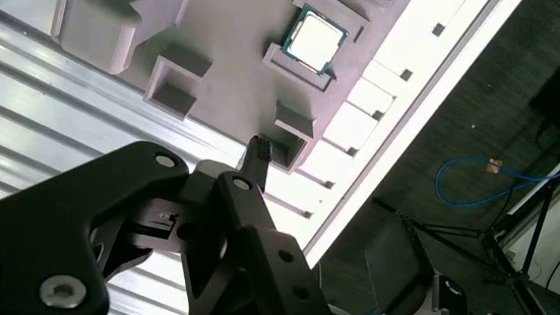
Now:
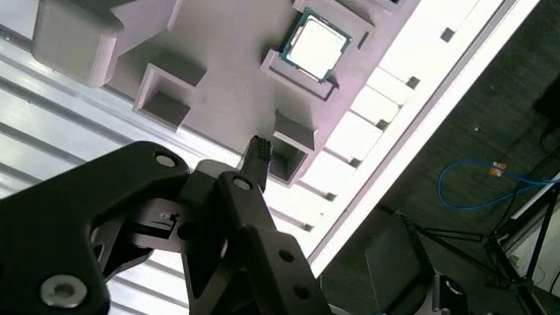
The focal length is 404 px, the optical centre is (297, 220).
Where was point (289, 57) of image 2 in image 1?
[289, 50]
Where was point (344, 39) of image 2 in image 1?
[340, 33]
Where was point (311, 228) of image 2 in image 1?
[310, 215]
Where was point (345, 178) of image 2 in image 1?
[342, 166]
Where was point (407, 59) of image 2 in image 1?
[400, 52]
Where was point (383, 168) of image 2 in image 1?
[379, 156]
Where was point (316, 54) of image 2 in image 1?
[315, 47]
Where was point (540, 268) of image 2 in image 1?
[536, 263]
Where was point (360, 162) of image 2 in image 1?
[356, 151]
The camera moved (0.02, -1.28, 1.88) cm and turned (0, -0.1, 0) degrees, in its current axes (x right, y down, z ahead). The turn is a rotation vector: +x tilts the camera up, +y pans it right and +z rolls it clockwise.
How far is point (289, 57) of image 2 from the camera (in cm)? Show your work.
In image 1: (289, 50)
Lens distortion: small
With the camera's turn undone = (289, 50) rotated by (0, 0.1, 0) degrees = (290, 50)
Disparity in y = 50 - 57 = -7 px, too small to triangulate
Depth by eye: about 28.1 cm
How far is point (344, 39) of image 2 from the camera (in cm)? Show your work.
In image 1: (340, 33)
Lens distortion: small
With the camera's turn undone = (340, 33) rotated by (0, 0.1, 0) degrees = (341, 33)
Disparity in y = 33 - 39 = -6 px, too small to triangulate
Depth by eye: about 27.4 cm
